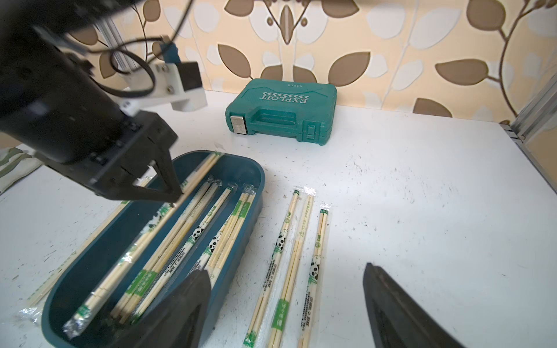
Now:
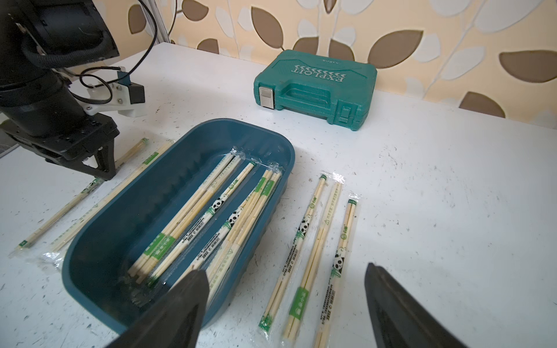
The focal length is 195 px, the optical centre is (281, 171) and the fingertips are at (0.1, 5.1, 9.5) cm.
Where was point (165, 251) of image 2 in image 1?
[148, 287]
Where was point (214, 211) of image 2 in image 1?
[194, 240]
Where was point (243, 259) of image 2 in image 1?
[225, 282]
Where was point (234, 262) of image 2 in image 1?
[216, 286]
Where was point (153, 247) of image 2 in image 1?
[135, 284]
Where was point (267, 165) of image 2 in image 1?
[242, 189]
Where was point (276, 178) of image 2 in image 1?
[252, 199]
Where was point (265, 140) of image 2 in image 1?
[238, 165]
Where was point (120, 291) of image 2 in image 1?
[103, 334]
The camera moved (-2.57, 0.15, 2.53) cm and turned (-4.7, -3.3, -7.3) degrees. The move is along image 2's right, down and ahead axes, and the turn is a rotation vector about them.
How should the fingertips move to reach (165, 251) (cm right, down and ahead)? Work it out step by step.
Match in image 1: (148, 287)
Lens distortion: small
Corrected for the turn = (148, 287) rotated by (4.7, 3.3, 7.3) degrees = (157, 247)
Shift in x = 157 − 165 = -8 px, too small to triangulate
Depth by eye ≈ 24.1 cm
Right of the camera ≈ -14.4 cm
Down from the camera ≈ 9.3 cm
From the fingertips = (right, down, depth) − fingertips = (-14.4, 9.3, 24.1) − (0.1, 5.1, 9.5) = (-14.5, 4.2, 14.6) cm
Between the fingers? no
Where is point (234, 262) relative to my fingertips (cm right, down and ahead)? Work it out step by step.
Match in image 1: (216, 286)
Lens distortion: small, but non-square pixels can throw off triangulation
Depth by eye ≈ 23.5 cm
Right of the camera ≈ -5.8 cm
Down from the camera ≈ 10.3 cm
From the fingertips = (right, down, depth) − fingertips = (-5.8, 10.3, 23.5) − (0.1, 5.1, 9.5) = (-5.9, 5.2, 14.0) cm
Between the fingers? no
